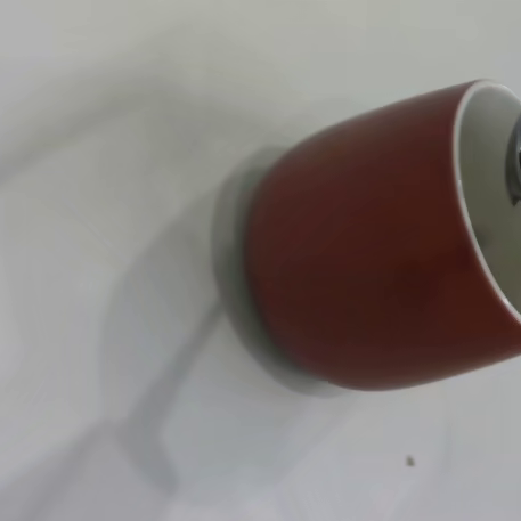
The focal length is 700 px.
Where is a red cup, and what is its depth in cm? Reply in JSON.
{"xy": [398, 270], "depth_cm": 19.0}
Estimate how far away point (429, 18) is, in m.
0.38
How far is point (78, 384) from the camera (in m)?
0.18
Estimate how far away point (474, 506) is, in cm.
30.3
